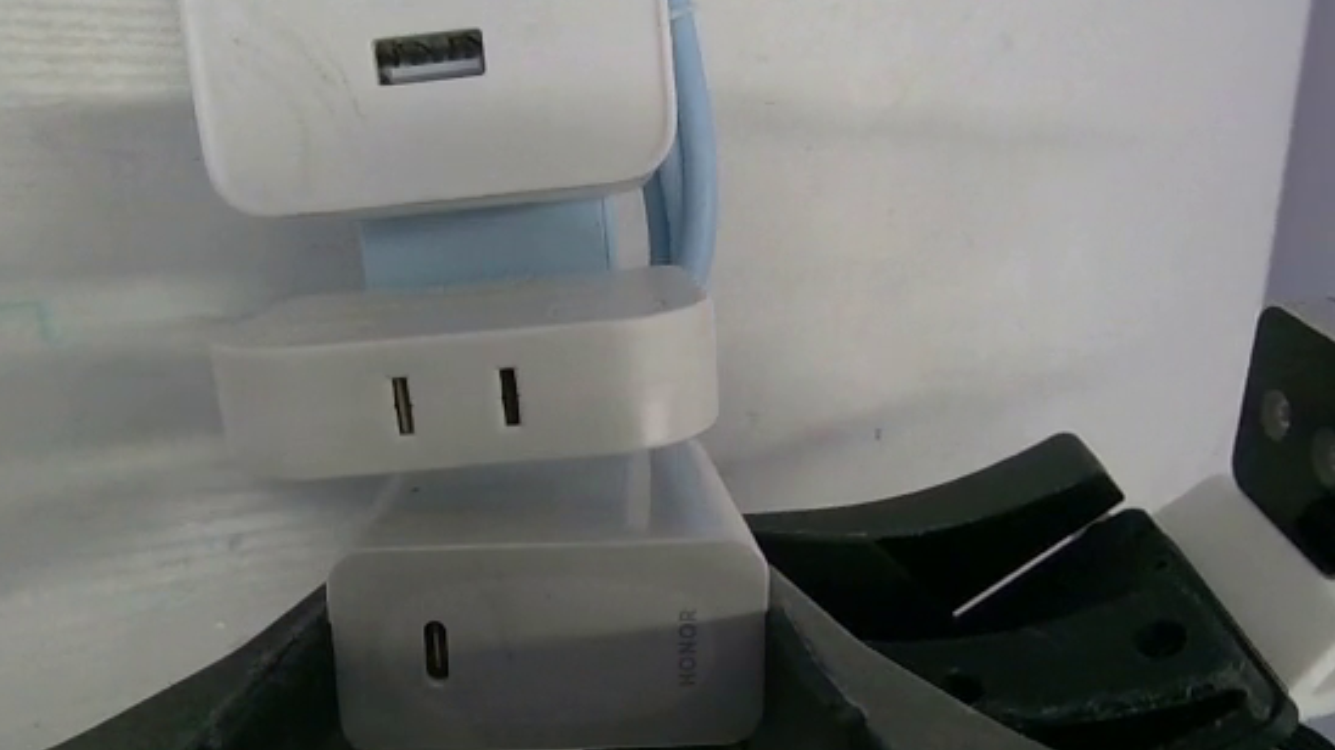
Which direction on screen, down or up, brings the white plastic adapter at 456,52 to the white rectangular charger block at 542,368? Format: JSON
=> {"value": "down"}
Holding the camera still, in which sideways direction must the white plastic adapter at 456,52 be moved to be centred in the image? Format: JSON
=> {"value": "right"}
